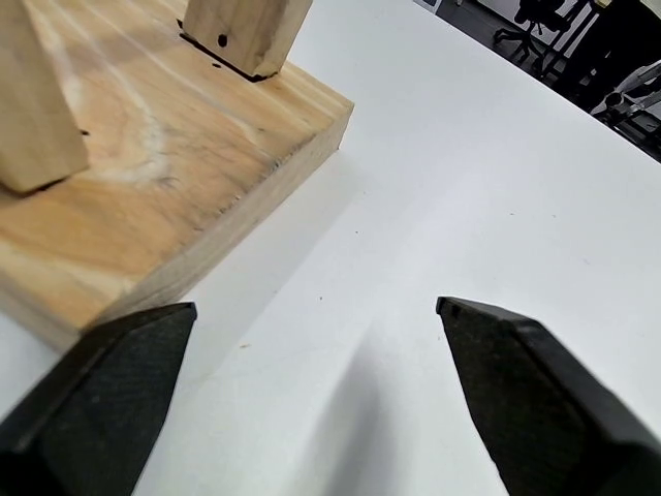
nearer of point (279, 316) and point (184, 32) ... Point (279, 316)
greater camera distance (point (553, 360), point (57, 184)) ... Point (57, 184)
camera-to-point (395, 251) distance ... 142 millimetres
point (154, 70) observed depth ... 128 millimetres
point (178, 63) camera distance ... 136 millimetres
